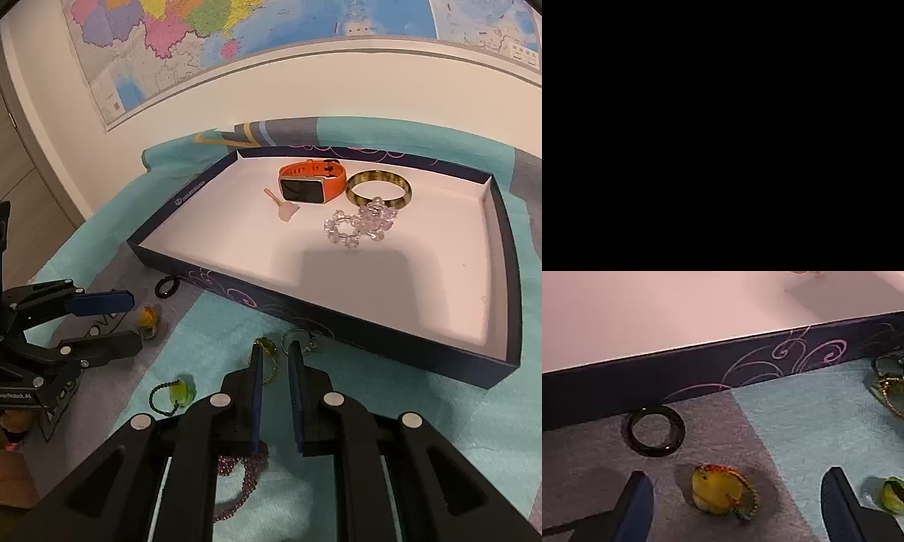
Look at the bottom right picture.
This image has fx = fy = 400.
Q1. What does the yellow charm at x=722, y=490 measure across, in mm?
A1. 17 mm

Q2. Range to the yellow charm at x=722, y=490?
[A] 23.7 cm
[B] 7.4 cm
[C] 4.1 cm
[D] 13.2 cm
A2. D

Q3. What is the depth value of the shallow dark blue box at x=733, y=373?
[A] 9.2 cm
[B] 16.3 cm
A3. B

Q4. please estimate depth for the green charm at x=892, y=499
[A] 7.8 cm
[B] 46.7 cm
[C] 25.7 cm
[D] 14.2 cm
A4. D

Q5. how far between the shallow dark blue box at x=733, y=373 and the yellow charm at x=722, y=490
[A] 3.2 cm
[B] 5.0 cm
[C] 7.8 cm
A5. B

